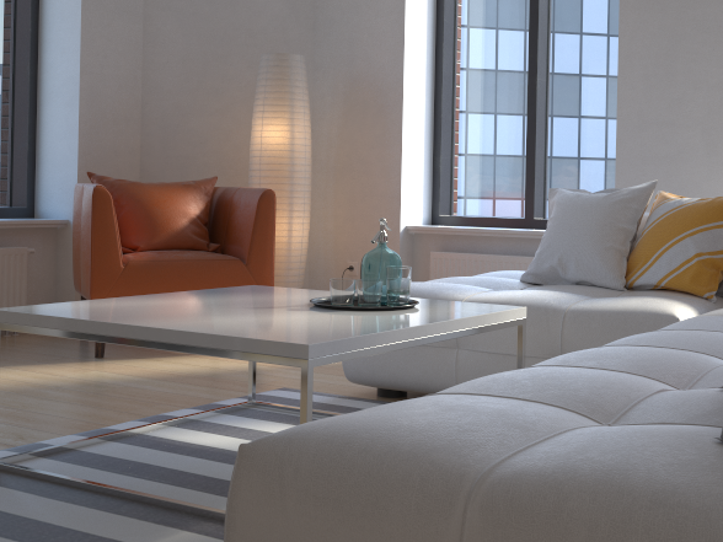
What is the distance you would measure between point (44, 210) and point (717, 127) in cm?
365

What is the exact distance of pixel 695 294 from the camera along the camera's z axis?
3.92 meters

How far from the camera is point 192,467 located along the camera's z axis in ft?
10.2

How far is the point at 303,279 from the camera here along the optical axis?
20.3 feet

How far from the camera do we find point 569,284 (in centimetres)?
435

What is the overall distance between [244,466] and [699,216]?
2.84 meters

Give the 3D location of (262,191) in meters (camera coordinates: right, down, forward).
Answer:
(-0.48, -0.39, 5.37)

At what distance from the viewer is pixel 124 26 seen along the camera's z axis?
6238 millimetres

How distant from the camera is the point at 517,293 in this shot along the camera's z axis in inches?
156

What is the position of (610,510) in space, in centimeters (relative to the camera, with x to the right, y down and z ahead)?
(31, 30, 136)

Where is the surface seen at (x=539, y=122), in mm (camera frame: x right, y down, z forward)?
(1010, -845, 6110)

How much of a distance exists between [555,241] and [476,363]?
78 cm

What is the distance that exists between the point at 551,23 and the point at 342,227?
1.70 meters

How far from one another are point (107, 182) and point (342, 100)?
5.07 ft

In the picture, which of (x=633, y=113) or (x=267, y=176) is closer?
(x=633, y=113)

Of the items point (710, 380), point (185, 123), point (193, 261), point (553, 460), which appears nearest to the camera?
point (553, 460)

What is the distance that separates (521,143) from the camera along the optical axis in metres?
6.27

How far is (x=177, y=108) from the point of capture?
21.1ft

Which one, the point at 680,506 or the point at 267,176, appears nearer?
the point at 680,506

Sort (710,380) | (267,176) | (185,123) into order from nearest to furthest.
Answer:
(710,380) → (267,176) → (185,123)

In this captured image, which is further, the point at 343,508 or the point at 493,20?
the point at 493,20

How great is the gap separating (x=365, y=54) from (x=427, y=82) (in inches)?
15.7

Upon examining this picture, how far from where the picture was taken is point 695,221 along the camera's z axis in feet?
13.3
